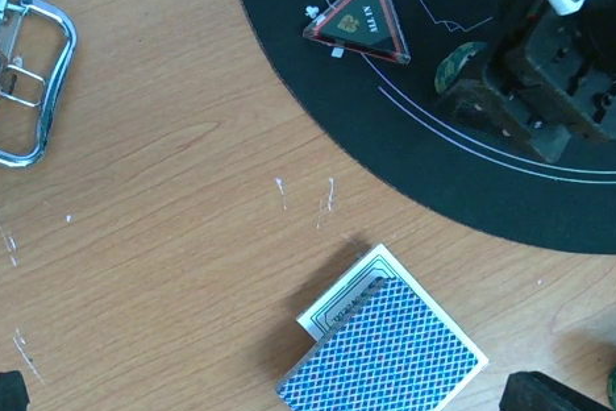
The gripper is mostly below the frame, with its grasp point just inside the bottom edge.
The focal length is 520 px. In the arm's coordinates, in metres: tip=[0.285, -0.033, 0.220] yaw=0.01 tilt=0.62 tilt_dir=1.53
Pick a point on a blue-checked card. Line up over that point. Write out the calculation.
Blue-checked card: pixel (390, 360)
Where the gripper would land: (251, 342)
Offset right in the image ≈ 0.072 m
Offset up in the image ≈ -0.008 m
Image right, in the arm's axes = (cos(yaw), sin(yaw)) = (cos(0.01), sin(0.01)) = (1.000, 0.010)
Image up, in the arm's axes = (-sin(yaw), cos(yaw)) = (-0.010, 1.000)
Move = offset right × image right + offset up × image up = 0.072 × (1.000, 0.010) + (-0.008) × (-0.010, 1.000) = (0.072, -0.007) m
Goal = tip + move = (0.285, -0.033) + (0.072, -0.007) = (0.357, -0.040) m
Length of the move = √(0.072² + (-0.007)²) = 0.072 m
Already lined up (within 0.02 m)? 0.072 ≥ 0.02, so no
